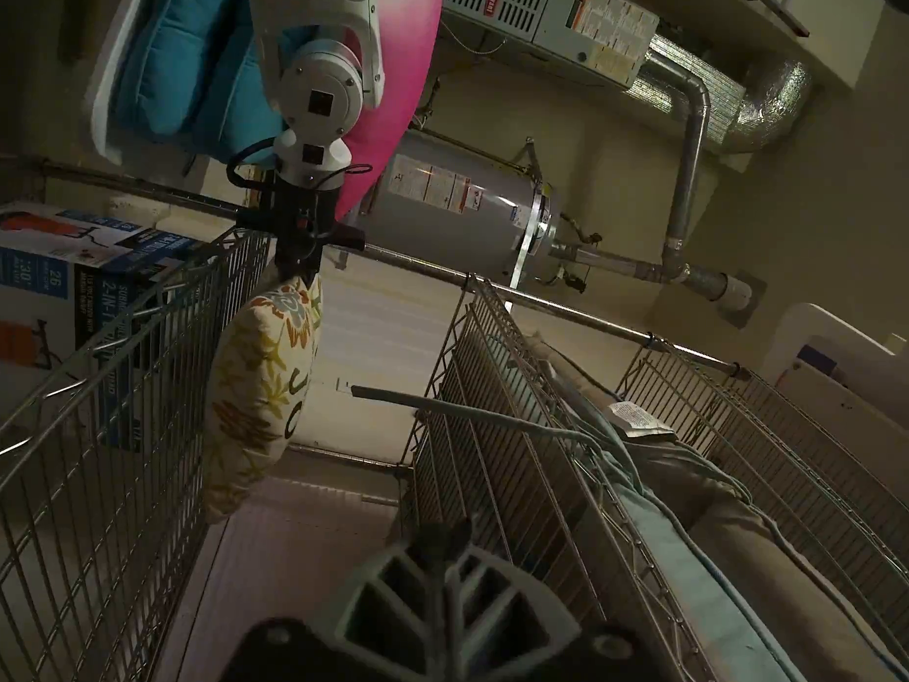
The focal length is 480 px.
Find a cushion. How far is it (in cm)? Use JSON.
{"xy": [254, 403], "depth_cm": 50.7}
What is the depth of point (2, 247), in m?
0.447
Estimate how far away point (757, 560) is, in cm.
37.8
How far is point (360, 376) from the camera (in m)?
1.453
